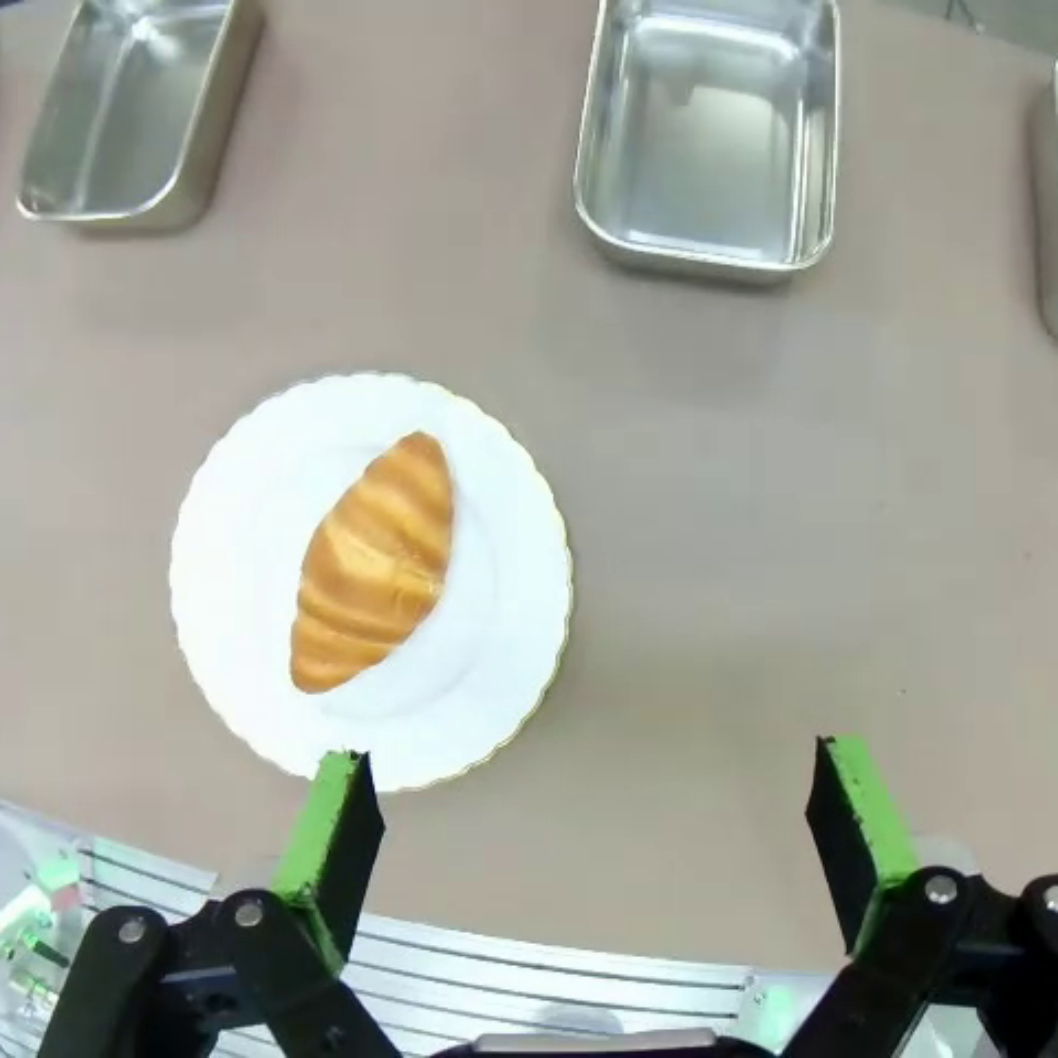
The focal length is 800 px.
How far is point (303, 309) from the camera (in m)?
0.41
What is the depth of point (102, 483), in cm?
42.6
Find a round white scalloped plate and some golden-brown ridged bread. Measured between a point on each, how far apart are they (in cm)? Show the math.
Round white scalloped plate: pixel (461, 684), depth ≈ 40.7 cm
Golden-brown ridged bread: pixel (380, 552), depth ≈ 37.2 cm
Difference in the image plane ≈ 7.7 cm
Depth difference = 40.7 - 37.2 = 3.5 cm
Total distance = √(difference in the image plane² + depth difference²) = √(7.7² + 3.5²) = 8.5 cm
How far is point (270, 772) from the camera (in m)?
0.43
